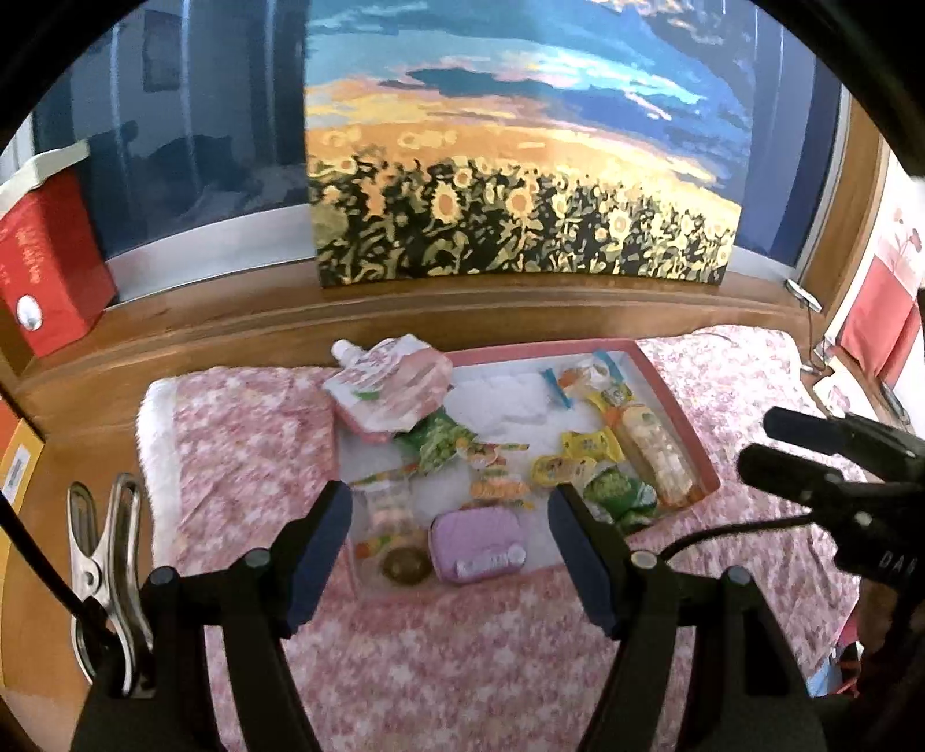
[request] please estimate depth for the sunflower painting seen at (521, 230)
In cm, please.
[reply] roughly 27.5 cm
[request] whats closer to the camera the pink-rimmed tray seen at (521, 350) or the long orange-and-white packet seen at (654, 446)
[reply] the long orange-and-white packet
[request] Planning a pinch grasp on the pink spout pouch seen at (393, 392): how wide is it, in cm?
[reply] roughly 7.8 cm
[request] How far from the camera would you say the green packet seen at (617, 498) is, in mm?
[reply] roughly 212 mm
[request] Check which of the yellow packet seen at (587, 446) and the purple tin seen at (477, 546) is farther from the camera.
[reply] the yellow packet
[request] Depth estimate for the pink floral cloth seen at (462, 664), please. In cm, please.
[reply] roughly 16.1 cm
